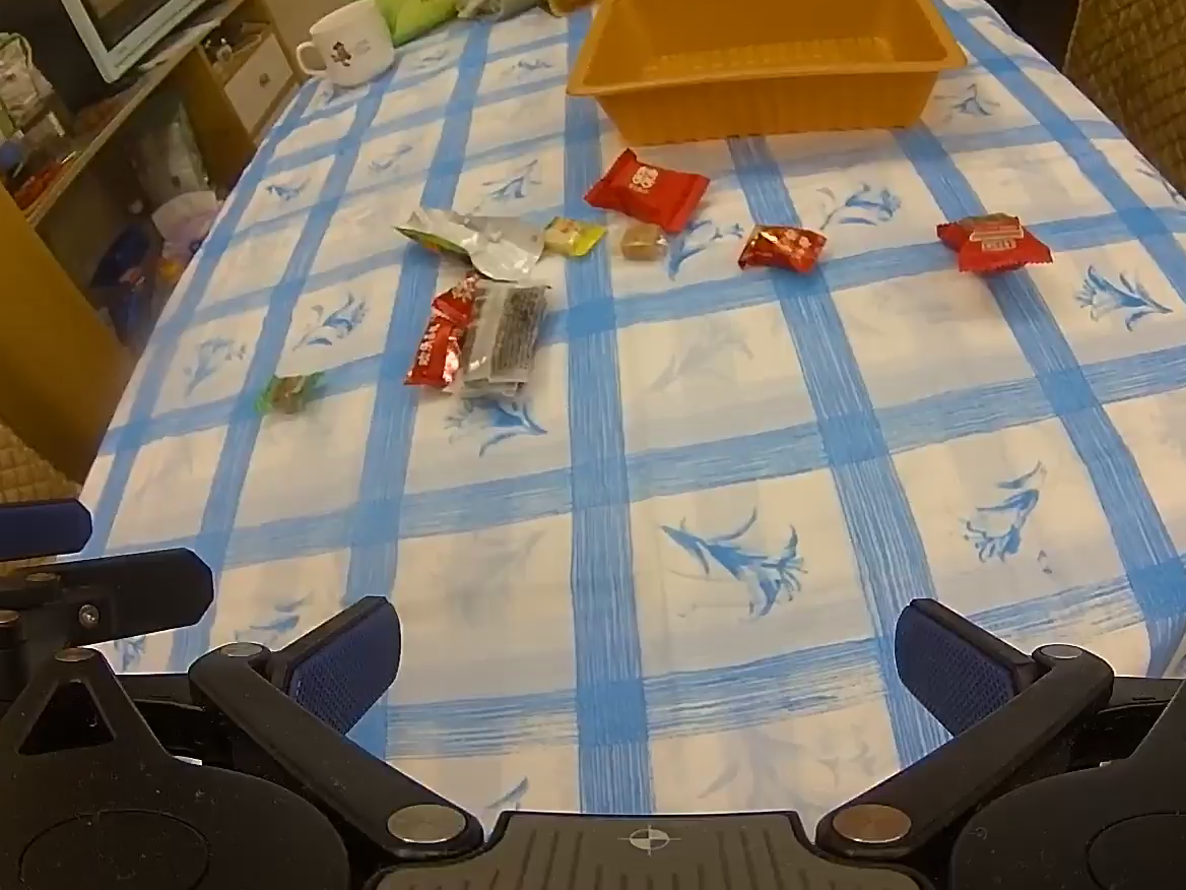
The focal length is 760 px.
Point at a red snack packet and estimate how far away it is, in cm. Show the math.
Pixel: (652, 194)
Opposite edges: (605, 174), (695, 207)
Span in the image = √((695 - 605)² + (207 - 174)²) = 96 px
Physical span ≈ 6.3 cm
Depth = focal length × physical span / span in the image = 760 × 6.3 / 96 = 49.9 cm
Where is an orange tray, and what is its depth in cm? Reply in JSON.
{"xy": [810, 47], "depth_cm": 60.4}
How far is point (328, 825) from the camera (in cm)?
5.4
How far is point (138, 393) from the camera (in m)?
0.500
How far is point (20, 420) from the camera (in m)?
0.977
